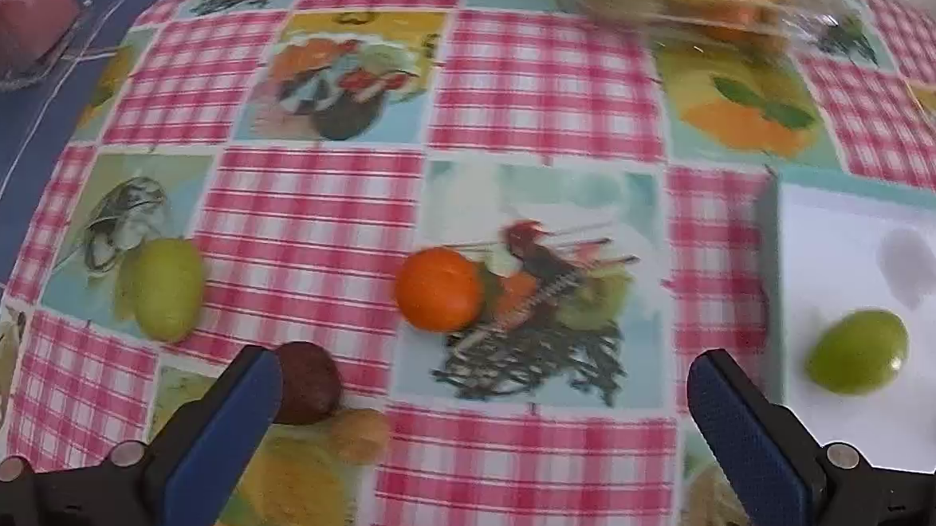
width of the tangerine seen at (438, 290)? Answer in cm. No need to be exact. 4 centimeters
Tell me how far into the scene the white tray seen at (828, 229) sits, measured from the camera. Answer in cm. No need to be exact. 21 centimeters
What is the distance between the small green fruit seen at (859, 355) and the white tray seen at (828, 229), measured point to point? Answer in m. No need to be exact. 0.08 meters
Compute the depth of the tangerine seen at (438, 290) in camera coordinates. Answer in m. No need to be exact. 0.19 meters
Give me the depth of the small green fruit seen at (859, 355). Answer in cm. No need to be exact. 15 centimeters
